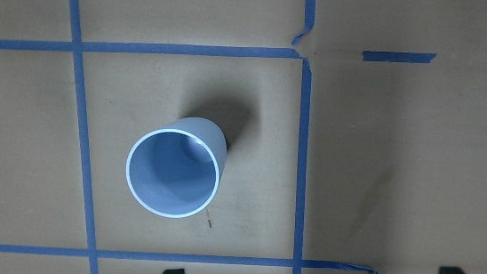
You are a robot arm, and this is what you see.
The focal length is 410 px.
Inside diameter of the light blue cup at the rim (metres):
0.07
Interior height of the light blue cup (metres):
0.10
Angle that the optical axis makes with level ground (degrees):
73
